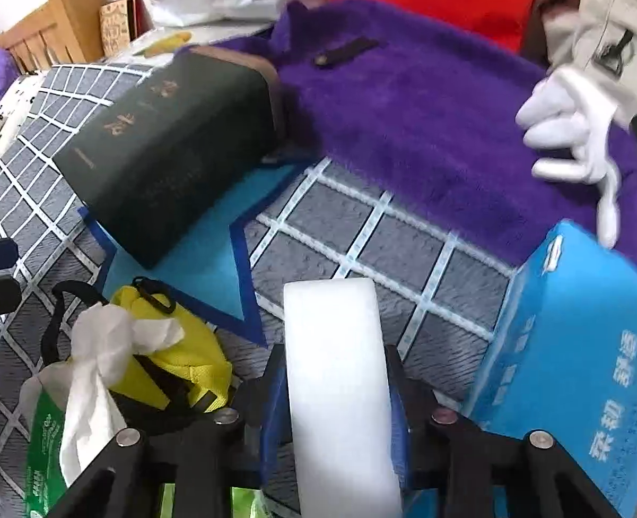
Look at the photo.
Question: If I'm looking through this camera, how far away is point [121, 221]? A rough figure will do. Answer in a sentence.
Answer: I'd estimate 131 millimeters.

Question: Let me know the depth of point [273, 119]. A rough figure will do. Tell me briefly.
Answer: 179 millimeters or so.

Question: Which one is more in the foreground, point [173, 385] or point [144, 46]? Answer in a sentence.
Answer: It's point [173, 385].

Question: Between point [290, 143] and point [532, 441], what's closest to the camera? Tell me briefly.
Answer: Point [532, 441].

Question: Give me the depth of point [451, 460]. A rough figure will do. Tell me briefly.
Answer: Roughly 58 millimeters from the viewpoint.

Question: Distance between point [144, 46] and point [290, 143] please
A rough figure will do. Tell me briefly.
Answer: 326 millimeters

